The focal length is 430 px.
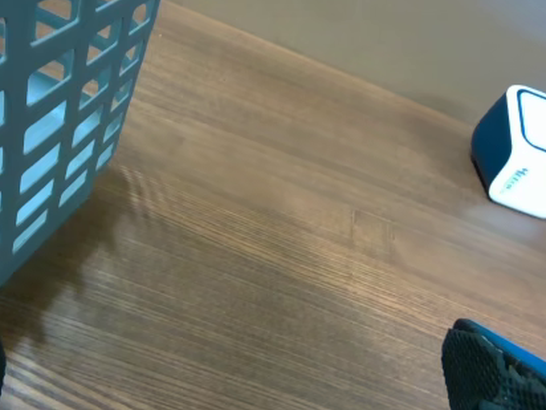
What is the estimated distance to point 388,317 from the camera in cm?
31.5

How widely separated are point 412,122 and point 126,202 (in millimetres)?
391

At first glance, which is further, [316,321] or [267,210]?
[267,210]

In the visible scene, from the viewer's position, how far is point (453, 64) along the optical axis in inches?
22.50

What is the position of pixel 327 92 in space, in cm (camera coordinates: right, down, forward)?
(6.6, -13.8, 53.3)

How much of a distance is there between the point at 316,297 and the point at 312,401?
72 millimetres

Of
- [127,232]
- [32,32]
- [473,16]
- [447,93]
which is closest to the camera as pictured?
[32,32]

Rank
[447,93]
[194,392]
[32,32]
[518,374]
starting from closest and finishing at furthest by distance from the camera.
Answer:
[518,374]
[32,32]
[194,392]
[447,93]

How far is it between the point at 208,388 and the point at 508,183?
385mm

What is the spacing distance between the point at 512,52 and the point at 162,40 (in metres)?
0.43

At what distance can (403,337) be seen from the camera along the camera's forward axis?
30.8 centimetres

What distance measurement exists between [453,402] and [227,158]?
0.30m

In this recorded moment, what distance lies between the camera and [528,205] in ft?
1.58

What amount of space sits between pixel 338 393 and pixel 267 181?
0.18 meters

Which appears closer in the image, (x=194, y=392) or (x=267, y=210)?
(x=194, y=392)

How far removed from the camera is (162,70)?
0.43m

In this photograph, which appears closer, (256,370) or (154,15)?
(154,15)

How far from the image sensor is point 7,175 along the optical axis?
0.471ft

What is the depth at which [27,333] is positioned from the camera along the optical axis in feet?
0.70

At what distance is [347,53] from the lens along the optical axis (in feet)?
1.90

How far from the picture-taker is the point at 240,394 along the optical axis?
9.27 inches

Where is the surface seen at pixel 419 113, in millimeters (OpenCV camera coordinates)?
(189, -120, 580)

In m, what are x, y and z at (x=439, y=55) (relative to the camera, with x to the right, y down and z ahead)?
(0.210, -0.191, 0.566)
